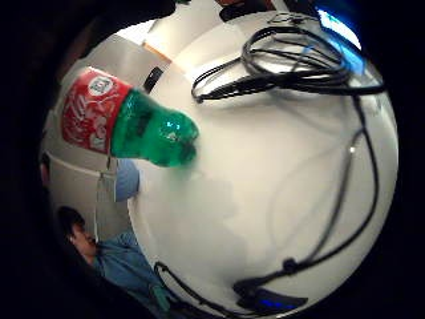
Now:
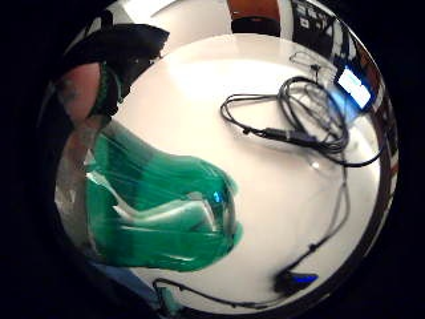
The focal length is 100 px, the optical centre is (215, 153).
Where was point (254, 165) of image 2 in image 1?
[210, 134]
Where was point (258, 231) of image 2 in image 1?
[209, 217]
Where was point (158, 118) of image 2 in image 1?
hidden
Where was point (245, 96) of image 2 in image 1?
[213, 72]
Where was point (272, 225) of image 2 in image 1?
[227, 213]
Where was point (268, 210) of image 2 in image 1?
[222, 189]
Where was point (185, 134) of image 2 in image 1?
hidden
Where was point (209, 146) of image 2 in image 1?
hidden
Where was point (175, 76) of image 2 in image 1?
[171, 81]
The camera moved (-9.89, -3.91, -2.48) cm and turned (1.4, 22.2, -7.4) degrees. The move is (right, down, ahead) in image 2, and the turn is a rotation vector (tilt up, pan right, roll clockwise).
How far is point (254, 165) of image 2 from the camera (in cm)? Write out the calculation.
Match in image 1: (210, 134)
Lens distortion: small
With the camera's turn undone = (210, 134) rotated by (-1.4, -22.2, 7.4) degrees = (171, 132)
Parallax in x = 171 − 254 = -83 px
Pixels from centre = 171 − 215 = -44 px
Depth = (focal length × move right − pixels from centre × move ahead) / parallax = (100 × (-9.89) − (-44) × (-2.48)) / (-83) = (-989 − 109.12) / (-83) = -1098.12 / (-83) = 13.2 cm
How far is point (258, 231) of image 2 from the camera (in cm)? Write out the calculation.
Match in image 1: (209, 217)
Lens distortion: too large to triangulate
Depth ≈ 9.9 cm
